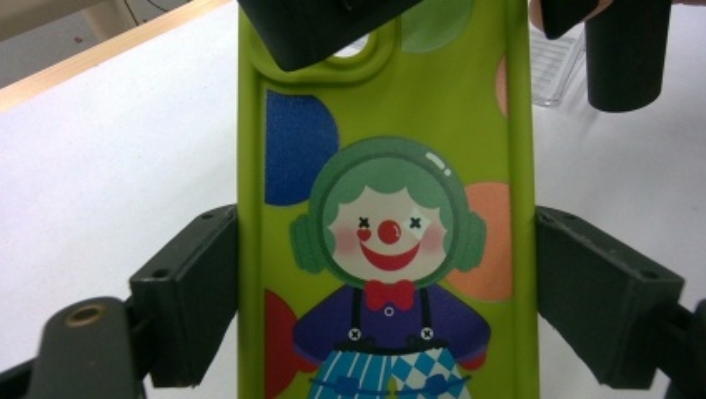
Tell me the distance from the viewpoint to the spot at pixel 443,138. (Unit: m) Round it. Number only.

0.08

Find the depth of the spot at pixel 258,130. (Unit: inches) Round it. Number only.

3

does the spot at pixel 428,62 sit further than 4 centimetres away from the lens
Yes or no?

Yes

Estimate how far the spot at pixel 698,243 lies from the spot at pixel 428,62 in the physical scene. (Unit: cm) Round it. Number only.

19

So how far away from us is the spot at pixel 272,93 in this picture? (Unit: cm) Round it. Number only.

8

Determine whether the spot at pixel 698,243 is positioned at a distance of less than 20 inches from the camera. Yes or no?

Yes

